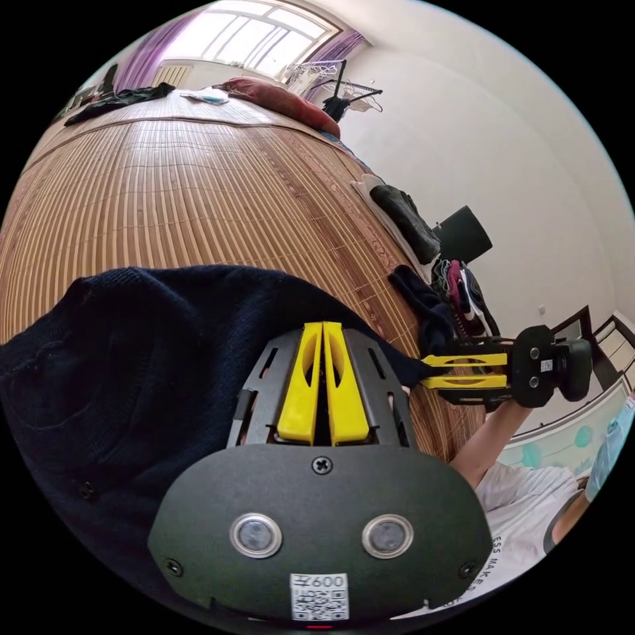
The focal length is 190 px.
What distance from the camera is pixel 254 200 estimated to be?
0.783 feet

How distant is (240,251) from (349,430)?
20.4cm

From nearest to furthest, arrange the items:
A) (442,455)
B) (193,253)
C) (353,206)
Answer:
1. (193,253)
2. (442,455)
3. (353,206)

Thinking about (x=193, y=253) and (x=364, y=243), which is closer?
(x=193, y=253)

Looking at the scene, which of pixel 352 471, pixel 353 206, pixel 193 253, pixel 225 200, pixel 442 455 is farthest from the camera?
pixel 353 206

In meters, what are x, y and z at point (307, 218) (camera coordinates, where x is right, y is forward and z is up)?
(-0.020, 0.300, 0.184)

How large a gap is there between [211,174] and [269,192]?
10.3 cm

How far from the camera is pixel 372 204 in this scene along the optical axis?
434mm

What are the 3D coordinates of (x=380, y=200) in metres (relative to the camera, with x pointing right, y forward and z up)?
(0.163, 0.415, 0.321)

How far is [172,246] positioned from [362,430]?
21.5cm

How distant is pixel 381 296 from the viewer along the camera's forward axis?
1.019 feet

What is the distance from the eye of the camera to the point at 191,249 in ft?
0.508

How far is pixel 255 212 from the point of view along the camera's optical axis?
0.230 metres

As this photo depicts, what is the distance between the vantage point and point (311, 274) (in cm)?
24.9

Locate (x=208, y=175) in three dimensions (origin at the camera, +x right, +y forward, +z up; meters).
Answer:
(-0.169, 0.199, 0.223)

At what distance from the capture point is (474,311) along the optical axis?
1.532 feet

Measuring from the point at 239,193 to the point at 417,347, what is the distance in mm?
390

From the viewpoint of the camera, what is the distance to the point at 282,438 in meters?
0.061

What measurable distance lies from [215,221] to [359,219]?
0.290 metres

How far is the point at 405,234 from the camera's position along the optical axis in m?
0.432

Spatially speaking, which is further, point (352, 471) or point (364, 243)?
point (364, 243)

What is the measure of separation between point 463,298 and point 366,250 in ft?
1.359

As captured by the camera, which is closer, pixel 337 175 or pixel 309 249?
pixel 309 249
